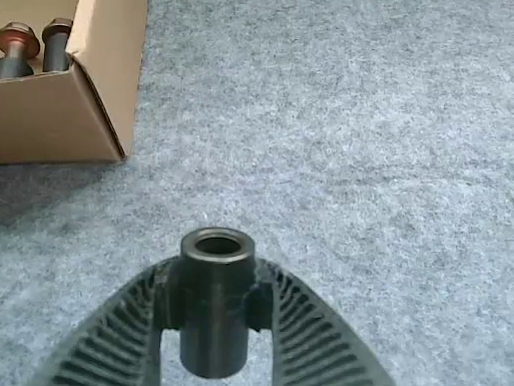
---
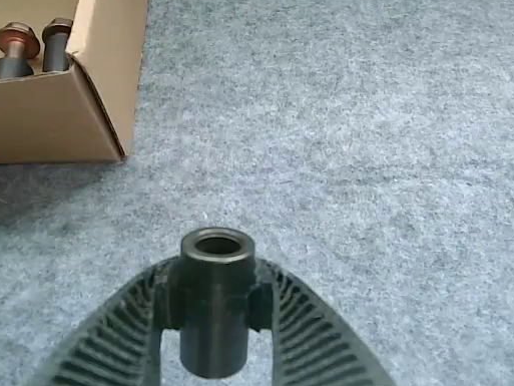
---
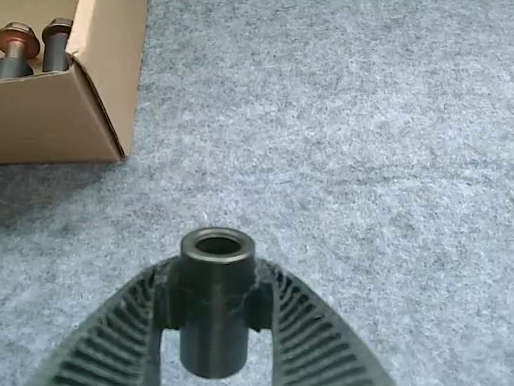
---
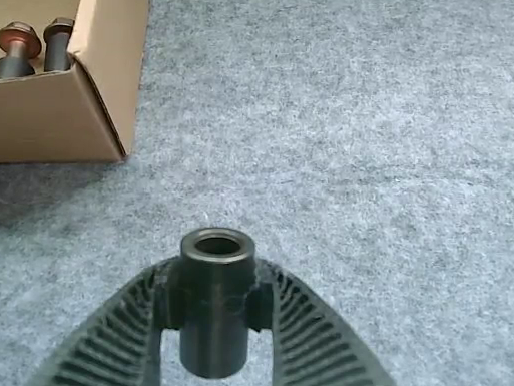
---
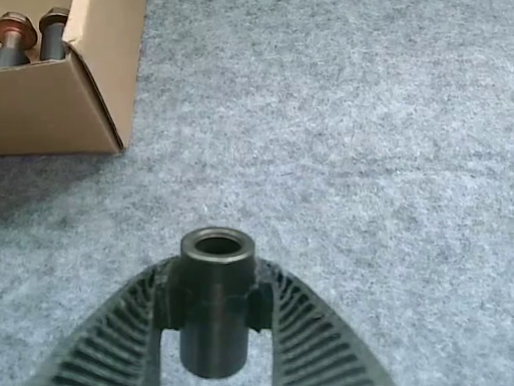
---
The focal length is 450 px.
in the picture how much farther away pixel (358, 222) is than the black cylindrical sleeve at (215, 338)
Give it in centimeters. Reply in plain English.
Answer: The depth gap between the black cylindrical sleeve at (215, 338) and the farther pixel (358, 222) is 6.8 cm.
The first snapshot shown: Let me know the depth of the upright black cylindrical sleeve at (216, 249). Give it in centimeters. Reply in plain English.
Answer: The depth of the upright black cylindrical sleeve at (216, 249) is 12.0 cm.
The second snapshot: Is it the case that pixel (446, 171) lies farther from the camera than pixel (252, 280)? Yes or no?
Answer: Yes
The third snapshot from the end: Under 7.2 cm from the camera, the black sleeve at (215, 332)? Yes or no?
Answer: No
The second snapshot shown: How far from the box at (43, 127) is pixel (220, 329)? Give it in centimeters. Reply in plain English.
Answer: Measured in 3D, the distance from pixel (220, 329) to the box at (43, 127) is 11.0 cm.
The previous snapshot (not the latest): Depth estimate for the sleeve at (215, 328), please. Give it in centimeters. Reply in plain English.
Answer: Judging by eye, the sleeve at (215, 328) is 11.2 cm from the camera.
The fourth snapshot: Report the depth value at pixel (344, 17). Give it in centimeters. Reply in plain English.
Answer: The z-distance from the camera to pixel (344, 17) is 24.1 cm.
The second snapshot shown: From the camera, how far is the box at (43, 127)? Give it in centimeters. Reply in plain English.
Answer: The box at (43, 127) appears at a camera distance of 17.2 cm.
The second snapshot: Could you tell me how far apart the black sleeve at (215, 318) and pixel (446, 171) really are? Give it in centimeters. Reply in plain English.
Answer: The distance from the black sleeve at (215, 318) to pixel (446, 171) is 13.2 cm.
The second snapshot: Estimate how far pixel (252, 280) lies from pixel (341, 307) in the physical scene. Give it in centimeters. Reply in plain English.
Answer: The straight-line distance between pixel (341, 307) and pixel (252, 280) is 6.8 cm.
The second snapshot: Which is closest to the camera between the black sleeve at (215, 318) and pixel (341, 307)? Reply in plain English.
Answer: The black sleeve at (215, 318) and pixel (341, 307) differ in depth, and the closer of them is the black sleeve at (215, 318).
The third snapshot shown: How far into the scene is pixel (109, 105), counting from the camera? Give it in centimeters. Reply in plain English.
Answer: The camera is separated from pixel (109, 105) by 17.5 cm.
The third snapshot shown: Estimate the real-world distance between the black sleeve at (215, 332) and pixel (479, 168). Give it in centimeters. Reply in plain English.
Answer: The Euclidean distance from the black sleeve at (215, 332) to pixel (479, 168) measures 14.4 cm.
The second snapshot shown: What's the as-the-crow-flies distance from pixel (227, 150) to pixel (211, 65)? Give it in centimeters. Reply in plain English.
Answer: In the real scene, pixel (227, 150) and pixel (211, 65) are separated by 5.2 cm, point to point.
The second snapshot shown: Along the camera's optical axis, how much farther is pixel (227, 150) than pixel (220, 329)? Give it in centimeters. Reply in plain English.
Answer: The difference in camera distance, pixel (227, 150) minus pixel (220, 329), is 9.0 cm.
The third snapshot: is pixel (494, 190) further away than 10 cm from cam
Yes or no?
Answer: Yes
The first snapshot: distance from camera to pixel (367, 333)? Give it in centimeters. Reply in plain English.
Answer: The distance from the camera to pixel (367, 333) is 16.7 cm.
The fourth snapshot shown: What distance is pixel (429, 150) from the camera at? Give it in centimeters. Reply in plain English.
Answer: The range from the camera to pixel (429, 150) is 20.1 cm.
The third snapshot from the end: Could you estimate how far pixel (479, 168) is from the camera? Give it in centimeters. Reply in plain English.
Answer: The scene depth at pixel (479, 168) is 19.7 cm.
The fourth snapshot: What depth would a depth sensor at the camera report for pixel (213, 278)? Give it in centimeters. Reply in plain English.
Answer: Pixel (213, 278) sits 10.8 cm from the camera.
